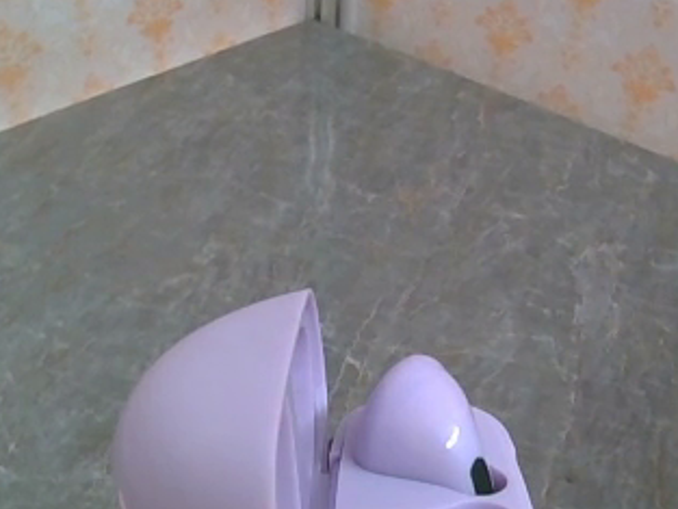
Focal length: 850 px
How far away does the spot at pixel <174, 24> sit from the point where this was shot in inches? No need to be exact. 30
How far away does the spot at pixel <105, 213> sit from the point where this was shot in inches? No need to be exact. 22
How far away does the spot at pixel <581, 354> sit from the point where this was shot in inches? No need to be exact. 19
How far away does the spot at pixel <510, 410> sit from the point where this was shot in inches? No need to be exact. 17
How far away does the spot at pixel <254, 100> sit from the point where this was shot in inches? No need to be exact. 28
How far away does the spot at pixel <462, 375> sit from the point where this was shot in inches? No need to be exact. 18
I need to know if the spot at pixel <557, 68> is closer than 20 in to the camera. no
